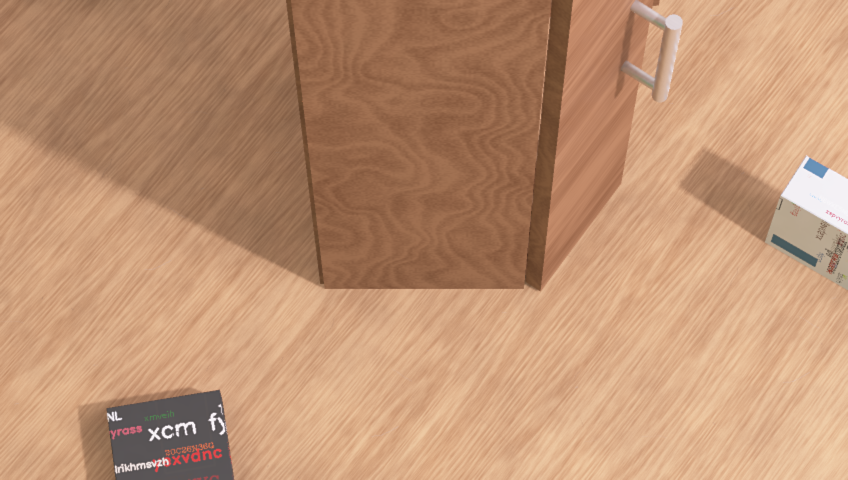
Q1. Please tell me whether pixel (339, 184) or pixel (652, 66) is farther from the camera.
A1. pixel (652, 66)

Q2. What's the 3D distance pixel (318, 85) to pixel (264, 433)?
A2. about 0.38 m

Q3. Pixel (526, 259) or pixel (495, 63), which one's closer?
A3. pixel (495, 63)

